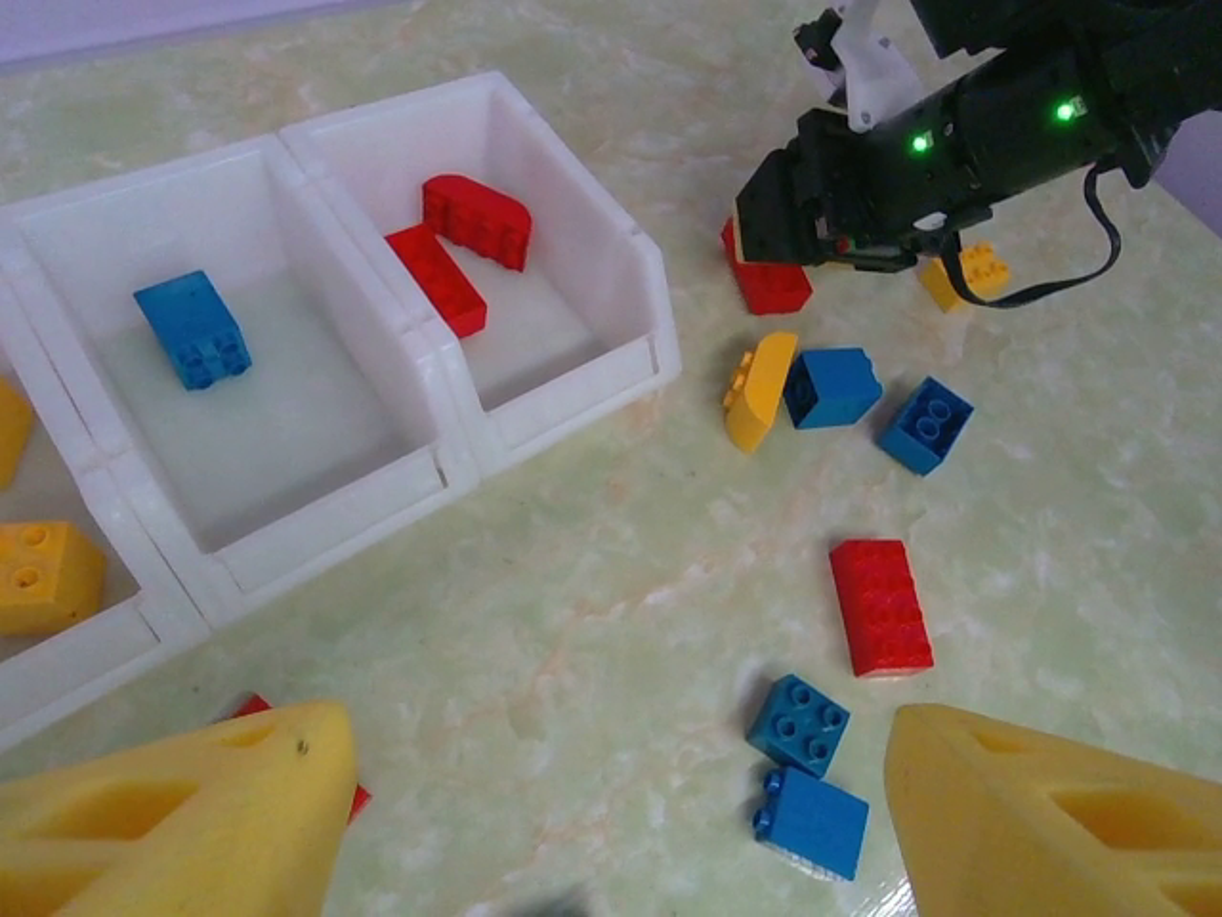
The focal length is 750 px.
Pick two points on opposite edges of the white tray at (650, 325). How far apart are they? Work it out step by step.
Real size ≈ 18.4 cm
Edge pixels: (148, 171), (358, 551)
Size in the image = √((358 - 148)² + (551 - 171)²) = 434 px
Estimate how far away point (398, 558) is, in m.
0.34
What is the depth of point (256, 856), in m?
0.07
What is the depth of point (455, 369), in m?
0.31
